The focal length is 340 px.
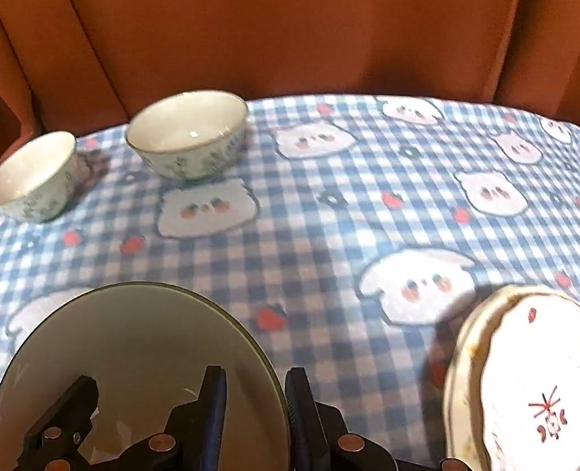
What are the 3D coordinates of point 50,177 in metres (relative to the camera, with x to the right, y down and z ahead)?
(-0.228, -0.067, 0.270)

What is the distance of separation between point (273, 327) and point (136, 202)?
0.675 feet

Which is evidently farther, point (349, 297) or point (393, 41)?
point (393, 41)

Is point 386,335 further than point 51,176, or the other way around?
point 51,176

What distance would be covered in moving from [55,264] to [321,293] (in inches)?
10.35

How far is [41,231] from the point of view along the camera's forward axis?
317 mm

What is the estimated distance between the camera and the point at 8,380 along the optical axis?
9.3 centimetres

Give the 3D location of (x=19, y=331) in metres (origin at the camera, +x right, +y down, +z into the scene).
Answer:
(-0.252, 0.080, 0.236)

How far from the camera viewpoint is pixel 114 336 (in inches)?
4.74

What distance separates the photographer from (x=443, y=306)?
0.26 m

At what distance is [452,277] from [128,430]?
0.28m

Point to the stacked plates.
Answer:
(549,411)

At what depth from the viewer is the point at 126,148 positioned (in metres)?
0.41

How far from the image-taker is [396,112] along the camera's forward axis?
46.6 centimetres

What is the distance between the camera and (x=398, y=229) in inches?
12.42

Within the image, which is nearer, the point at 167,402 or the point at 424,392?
the point at 167,402

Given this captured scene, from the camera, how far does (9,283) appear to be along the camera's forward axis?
0.889ft

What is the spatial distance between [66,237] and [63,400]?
0.27 meters
